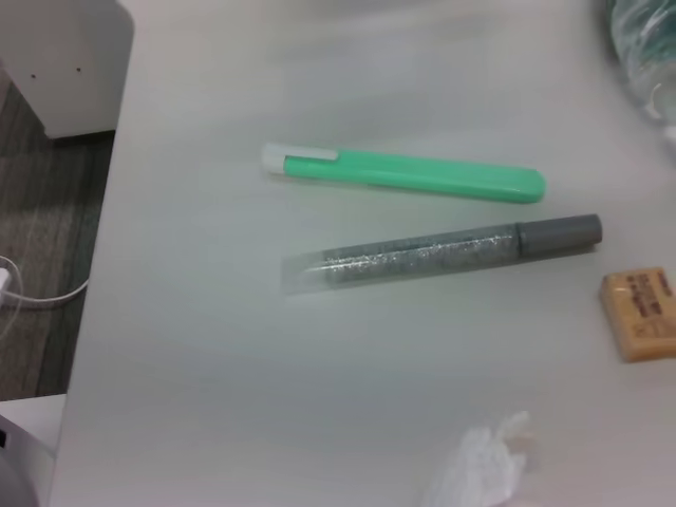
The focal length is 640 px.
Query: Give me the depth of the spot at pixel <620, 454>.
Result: 217 millimetres.
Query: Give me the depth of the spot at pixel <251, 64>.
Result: 356 millimetres.
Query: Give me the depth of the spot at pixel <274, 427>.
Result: 237 millimetres.
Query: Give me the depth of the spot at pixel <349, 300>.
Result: 263 millimetres.
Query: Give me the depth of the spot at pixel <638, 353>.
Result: 228 millimetres.
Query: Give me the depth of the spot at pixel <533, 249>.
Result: 257 millimetres.
